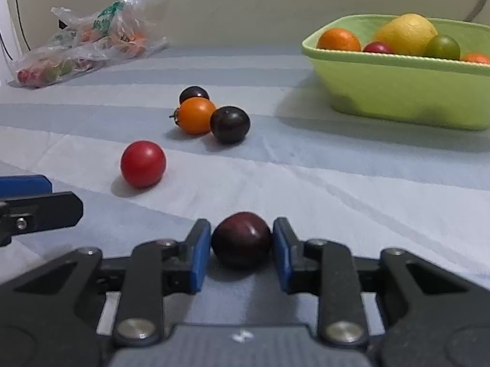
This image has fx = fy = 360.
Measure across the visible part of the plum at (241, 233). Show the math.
Actual span ≈ 2.6 cm
Edge pixels: (241, 211), (241, 271)
Apparent span = 271 - 211 = 60 px
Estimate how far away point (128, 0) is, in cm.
52.7
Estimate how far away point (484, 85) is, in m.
0.187
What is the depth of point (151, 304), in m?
0.066
